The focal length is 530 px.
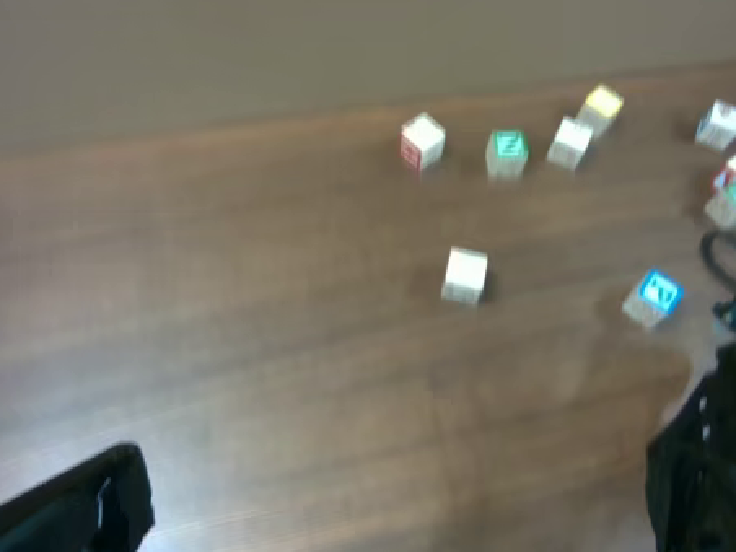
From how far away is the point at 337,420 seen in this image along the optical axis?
38.9cm

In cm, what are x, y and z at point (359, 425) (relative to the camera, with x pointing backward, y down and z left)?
(-38.8, 11.0, 0.6)

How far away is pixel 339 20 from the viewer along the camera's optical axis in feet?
1.474

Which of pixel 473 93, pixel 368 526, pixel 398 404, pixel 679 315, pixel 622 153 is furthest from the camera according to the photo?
pixel 473 93

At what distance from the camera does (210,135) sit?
0.509 meters

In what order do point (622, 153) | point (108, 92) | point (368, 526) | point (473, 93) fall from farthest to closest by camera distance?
point (473, 93)
point (622, 153)
point (108, 92)
point (368, 526)

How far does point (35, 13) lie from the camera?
0.402 m

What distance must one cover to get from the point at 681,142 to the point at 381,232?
324 mm

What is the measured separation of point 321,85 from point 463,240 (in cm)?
19.9

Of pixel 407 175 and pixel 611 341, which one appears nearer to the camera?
pixel 611 341

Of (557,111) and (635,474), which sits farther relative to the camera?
(557,111)

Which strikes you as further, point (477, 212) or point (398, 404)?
point (477, 212)

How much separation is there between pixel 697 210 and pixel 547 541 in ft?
1.091

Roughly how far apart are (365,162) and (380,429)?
0.245 metres

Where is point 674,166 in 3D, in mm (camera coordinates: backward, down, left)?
(-498, -108, -303)

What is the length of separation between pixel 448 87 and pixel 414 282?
0.726 feet

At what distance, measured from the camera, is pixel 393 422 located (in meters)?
0.389

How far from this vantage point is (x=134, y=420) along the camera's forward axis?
39.0cm

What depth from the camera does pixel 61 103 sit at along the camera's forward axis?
1.534ft

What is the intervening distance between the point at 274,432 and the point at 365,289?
132 millimetres

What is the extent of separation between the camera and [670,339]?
0.417m

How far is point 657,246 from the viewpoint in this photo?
0.458 m

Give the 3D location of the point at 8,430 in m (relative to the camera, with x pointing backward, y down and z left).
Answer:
(-0.387, 0.109, 0.251)
